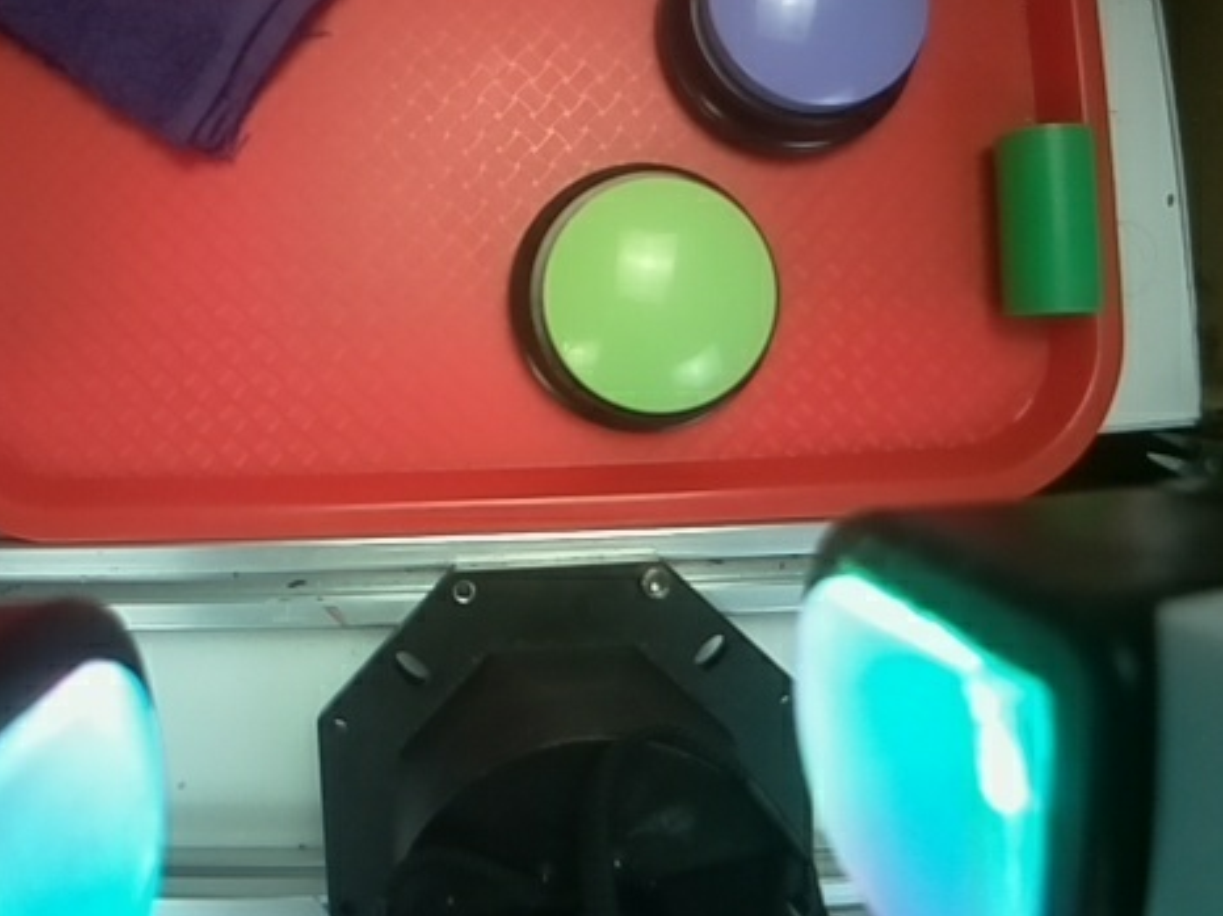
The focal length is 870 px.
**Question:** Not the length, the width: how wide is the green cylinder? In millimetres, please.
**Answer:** 30 millimeters

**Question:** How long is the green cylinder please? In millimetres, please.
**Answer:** 62 millimeters

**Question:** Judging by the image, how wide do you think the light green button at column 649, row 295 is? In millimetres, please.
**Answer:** 71 millimeters

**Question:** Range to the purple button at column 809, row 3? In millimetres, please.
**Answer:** 261 millimeters

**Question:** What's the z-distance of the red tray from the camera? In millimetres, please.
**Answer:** 286 millimeters

